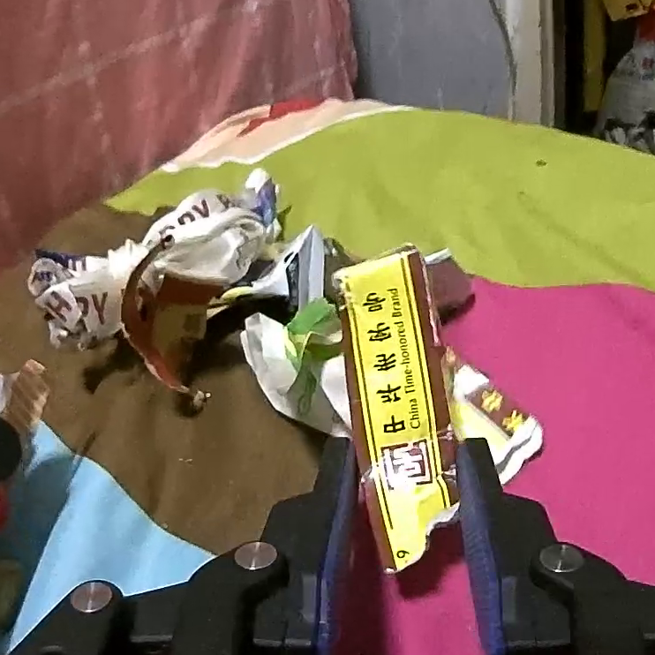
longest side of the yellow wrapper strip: 6.5 cm
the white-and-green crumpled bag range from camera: 14.7 cm
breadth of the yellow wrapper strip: 2.2 cm
